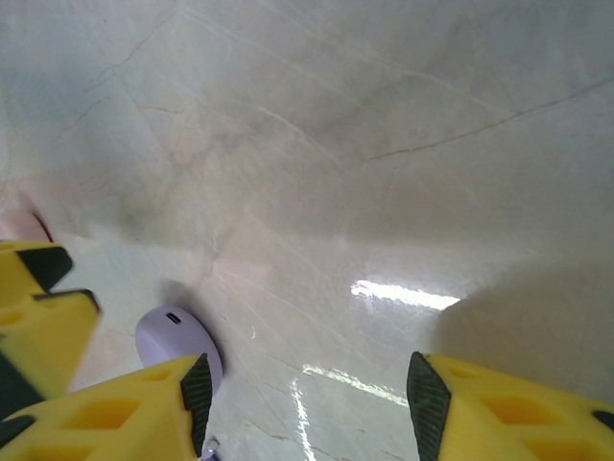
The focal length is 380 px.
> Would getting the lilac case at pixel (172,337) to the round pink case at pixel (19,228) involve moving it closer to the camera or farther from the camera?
Farther.
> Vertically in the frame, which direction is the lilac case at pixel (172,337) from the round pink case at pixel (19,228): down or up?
Down.
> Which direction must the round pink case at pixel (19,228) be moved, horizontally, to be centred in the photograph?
Right.
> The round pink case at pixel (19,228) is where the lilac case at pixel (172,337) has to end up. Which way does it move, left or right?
Left.
